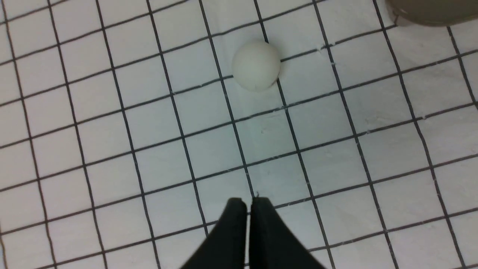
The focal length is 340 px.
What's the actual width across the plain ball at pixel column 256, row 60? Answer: About 4.0 cm, judging by the image.
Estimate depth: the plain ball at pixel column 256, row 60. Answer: Looks like 26.5 cm.
